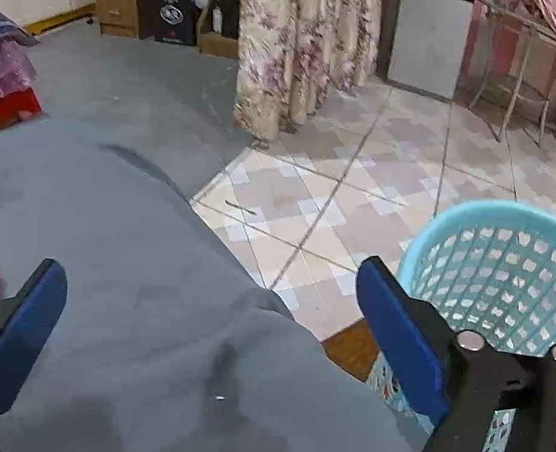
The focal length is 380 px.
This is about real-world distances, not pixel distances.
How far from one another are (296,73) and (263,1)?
0.294m

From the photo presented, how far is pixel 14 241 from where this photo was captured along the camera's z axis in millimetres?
227

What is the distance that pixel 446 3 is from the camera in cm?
134.6

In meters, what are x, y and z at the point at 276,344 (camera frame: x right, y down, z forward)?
(0.001, 0.068, 0.211)

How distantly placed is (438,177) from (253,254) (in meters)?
0.708

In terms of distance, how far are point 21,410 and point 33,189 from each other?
0.186 meters

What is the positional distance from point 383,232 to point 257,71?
563 millimetres

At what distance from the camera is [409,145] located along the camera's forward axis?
4.335 ft

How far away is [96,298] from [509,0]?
5.398 feet

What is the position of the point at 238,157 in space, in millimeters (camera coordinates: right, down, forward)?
(-122, -215, 1172)

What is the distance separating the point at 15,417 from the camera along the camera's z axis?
148 mm

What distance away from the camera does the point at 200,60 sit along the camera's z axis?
1.737 meters

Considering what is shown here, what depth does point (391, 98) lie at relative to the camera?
1593mm

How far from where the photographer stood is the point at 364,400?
195 mm

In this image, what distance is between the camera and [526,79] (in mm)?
1552

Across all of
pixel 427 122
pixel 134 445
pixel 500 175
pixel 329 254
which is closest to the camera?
pixel 134 445

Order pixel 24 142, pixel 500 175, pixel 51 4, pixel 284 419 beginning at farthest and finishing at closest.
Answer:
pixel 51 4, pixel 500 175, pixel 24 142, pixel 284 419

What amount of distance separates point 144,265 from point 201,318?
0.055 meters

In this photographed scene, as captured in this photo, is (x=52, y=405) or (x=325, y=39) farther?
(x=325, y=39)

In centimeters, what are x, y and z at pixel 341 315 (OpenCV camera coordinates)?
(14.3, 19.8, 81.2)

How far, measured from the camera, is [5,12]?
1715mm

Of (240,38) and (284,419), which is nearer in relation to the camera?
(284,419)
